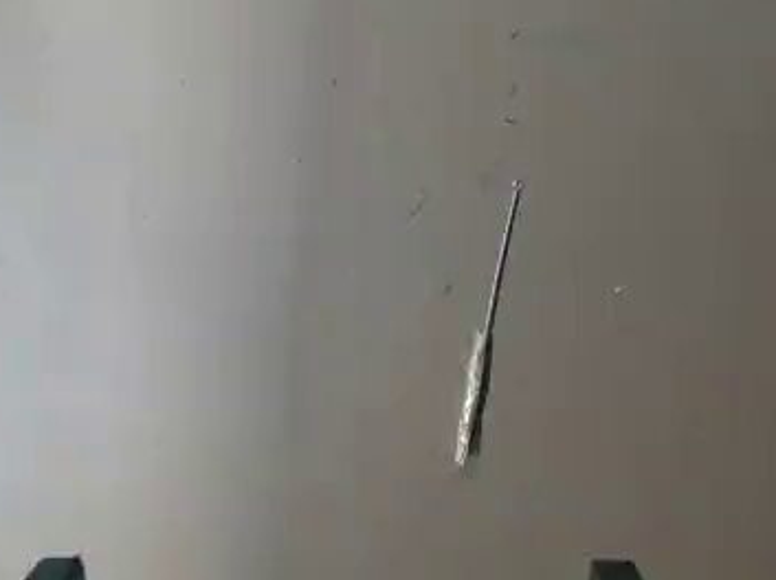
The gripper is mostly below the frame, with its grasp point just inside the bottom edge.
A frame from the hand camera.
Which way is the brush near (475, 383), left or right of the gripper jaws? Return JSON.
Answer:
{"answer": "right"}
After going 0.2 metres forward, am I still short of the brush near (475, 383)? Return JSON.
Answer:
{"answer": true}
